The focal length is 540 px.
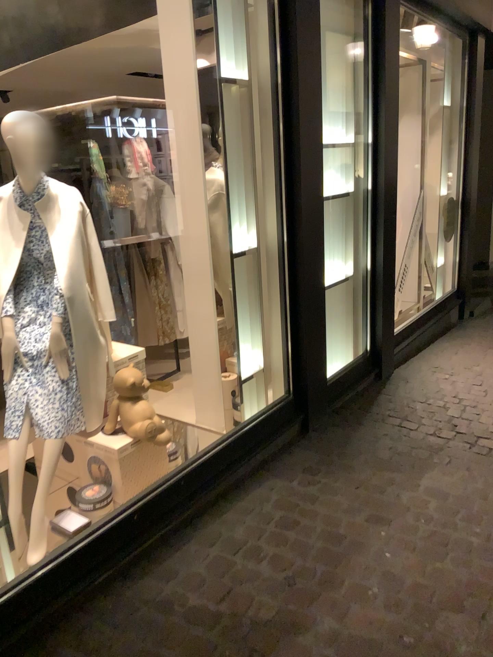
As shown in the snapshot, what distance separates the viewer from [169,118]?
3039 millimetres

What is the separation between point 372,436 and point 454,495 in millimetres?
641

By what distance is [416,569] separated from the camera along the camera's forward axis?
1931 mm

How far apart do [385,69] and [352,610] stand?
2919 mm

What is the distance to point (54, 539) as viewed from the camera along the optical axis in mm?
2088

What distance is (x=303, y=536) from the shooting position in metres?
2.12

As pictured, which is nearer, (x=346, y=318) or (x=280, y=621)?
(x=280, y=621)

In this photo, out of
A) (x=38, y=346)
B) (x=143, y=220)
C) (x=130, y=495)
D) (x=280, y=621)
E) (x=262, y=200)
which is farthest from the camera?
(x=143, y=220)

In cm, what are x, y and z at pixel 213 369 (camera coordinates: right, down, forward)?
(-20, 30, 336)

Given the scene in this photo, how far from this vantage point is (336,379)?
3400 millimetres

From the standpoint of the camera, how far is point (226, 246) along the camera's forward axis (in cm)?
336

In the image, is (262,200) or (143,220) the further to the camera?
(143,220)

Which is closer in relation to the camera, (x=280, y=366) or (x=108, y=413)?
(x=108, y=413)

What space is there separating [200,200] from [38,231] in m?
1.05

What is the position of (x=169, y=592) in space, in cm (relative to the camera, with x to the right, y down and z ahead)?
(-26, 92, 185)

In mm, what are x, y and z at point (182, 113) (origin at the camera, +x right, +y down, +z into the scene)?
(-346, -1142, 2982)

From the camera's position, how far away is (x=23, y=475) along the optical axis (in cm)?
245

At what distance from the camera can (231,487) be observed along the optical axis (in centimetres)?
245

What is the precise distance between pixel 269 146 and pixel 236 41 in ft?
1.78

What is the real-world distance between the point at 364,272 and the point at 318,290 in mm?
985

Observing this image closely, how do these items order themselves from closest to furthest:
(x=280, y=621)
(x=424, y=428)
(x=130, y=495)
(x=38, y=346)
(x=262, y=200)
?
(x=280, y=621), (x=38, y=346), (x=130, y=495), (x=262, y=200), (x=424, y=428)

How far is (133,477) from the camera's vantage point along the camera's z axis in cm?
252

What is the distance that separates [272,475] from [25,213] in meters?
1.64
